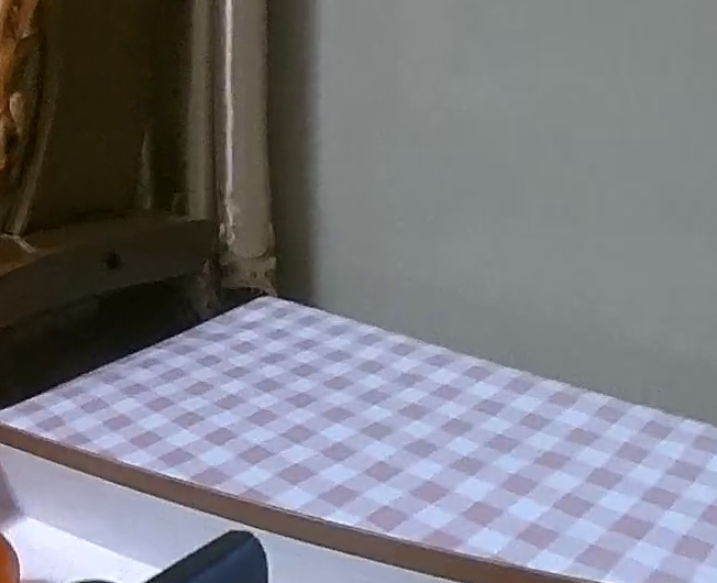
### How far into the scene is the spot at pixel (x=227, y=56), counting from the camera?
625 mm

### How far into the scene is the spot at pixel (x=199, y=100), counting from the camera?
653 mm

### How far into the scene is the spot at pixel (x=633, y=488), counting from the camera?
363 mm

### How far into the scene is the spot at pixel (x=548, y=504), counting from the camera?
356 mm

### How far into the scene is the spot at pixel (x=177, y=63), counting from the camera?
641 mm

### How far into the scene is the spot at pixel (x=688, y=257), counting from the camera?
452 mm

